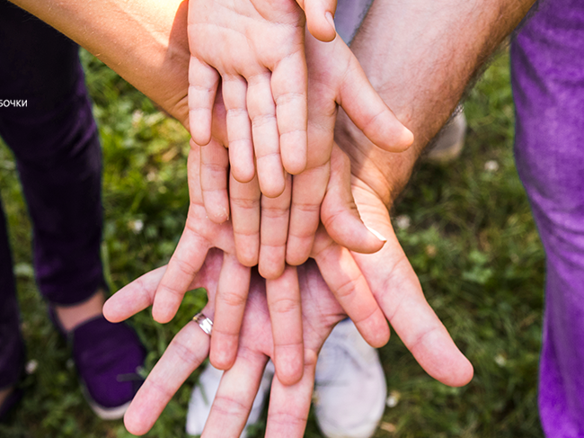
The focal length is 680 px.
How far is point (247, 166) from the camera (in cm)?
62.0
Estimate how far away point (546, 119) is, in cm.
74.0
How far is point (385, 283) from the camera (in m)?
0.67
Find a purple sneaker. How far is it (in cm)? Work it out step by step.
Location: (106, 363)
Edge pixels: (91, 319), (123, 415)
Apparent size = sqrt((123 - 91)^2 + (415 - 319)^2) = 101 px
True size ≈ 14.0 cm
Distance = focal length * true size / apparent size = 680 * 14.0 / 101 = 94.3 cm
